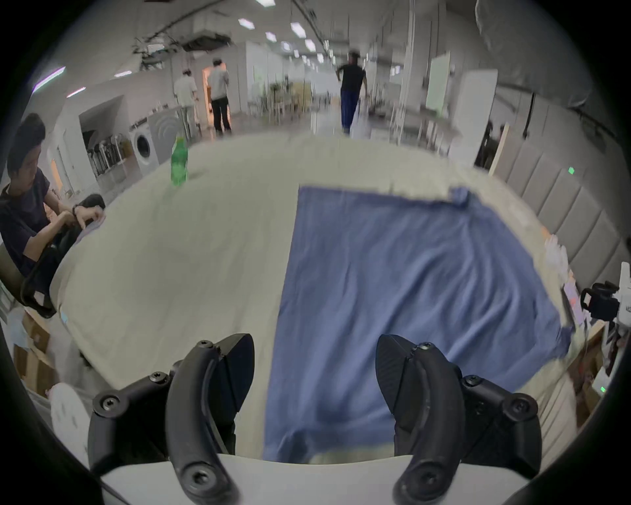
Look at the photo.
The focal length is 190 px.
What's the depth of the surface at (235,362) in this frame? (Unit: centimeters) 8.3 centimeters
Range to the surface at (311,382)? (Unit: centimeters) 17.1 centimeters
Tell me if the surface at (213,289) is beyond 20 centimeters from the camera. Yes
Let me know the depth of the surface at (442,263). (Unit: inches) 11.8 inches
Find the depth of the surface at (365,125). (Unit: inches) 165.5 inches
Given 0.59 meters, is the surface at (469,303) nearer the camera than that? Yes
